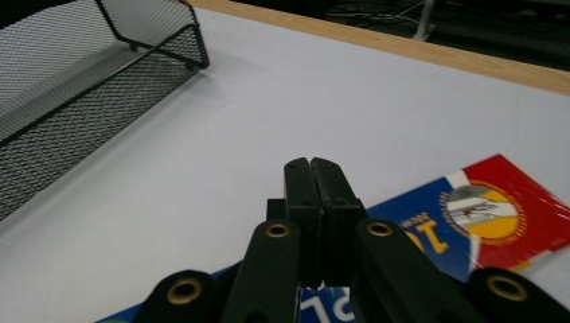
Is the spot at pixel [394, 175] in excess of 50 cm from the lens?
No.
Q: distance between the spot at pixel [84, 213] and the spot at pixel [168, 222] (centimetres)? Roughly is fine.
Roughly 7 cm in a straight line.
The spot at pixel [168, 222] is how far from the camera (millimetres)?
216 mm, roughly.
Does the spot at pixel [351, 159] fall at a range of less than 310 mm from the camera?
Yes.
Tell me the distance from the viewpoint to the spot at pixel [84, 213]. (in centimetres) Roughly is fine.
Around 23 cm.
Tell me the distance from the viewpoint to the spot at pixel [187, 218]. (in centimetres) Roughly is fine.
I'd say 22 cm.
